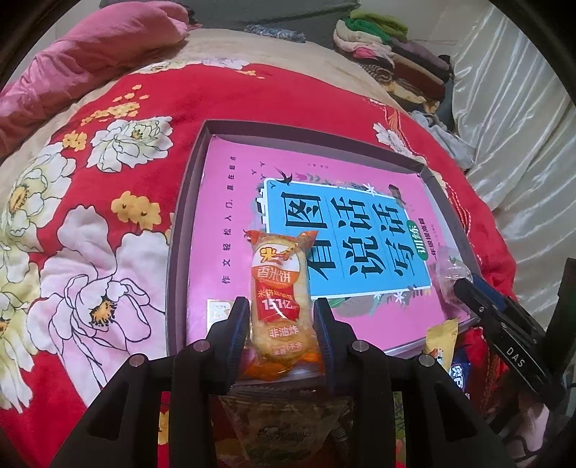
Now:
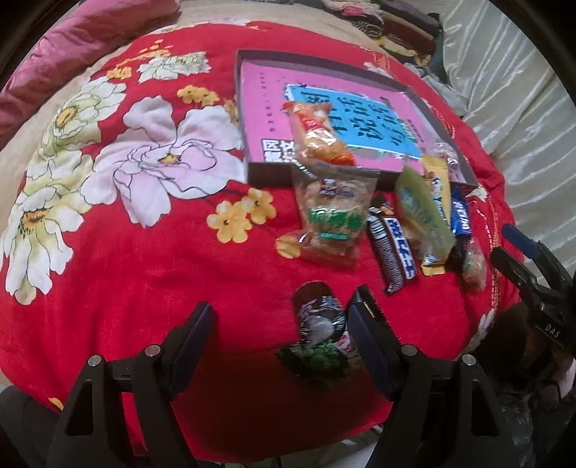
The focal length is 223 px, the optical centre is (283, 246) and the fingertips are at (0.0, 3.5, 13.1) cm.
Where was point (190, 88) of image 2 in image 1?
[126, 199]
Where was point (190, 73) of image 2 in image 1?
[137, 162]
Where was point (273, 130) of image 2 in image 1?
[227, 281]
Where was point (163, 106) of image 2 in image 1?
[98, 222]
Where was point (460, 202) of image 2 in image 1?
[460, 364]
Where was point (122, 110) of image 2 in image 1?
[58, 220]
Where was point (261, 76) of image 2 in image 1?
[231, 163]
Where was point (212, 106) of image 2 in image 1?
[151, 232]
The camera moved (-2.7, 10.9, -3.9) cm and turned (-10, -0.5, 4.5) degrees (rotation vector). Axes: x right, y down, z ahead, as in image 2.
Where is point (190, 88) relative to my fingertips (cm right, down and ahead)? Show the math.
In image 1: (126, 199)
Lens distortion: too large to triangulate
Estimated depth ≈ 16.8 cm
Right of the camera ≈ -9.5 cm
Down from the camera ≈ -16.0 cm
Offset = (right, down, depth) - fingertips = (-9.5, -16.0, 16.8) - (0.0, 3.5, 13.1) = (-9.5, -19.5, 3.7) cm
Is that point where the fingertips would close? no
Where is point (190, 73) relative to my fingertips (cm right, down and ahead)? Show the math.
In image 1: (137, 162)
Lens distortion: significant, but it mostly cancels in the depth
Corrected for the turn = (137, 162) rotated by (10, 0.5, -4.5) degrees = (120, 128)
Shift in x = 120 - 190 = -70 px
Pixels from centre = 120 - 283 = -163 px
Depth = (focal length × move right - pixels from centre × move ahead) / shift = (223 × (-2.7) - (-163) × (-3.9)) / (-70) = (-602.1 - 635.7) / (-70) = -1237.8 / (-70) = 17.7 cm
Right of the camera ≈ -10.5 cm
Down from the camera ≈ -19.5 cm
Offset = (right, down, depth) - fingertips = (-10.5, -19.5, 17.7) - (0.0, 3.5, 13.1) = (-10.5, -23.0, 4.6) cm
Is that point where the fingertips would close? no
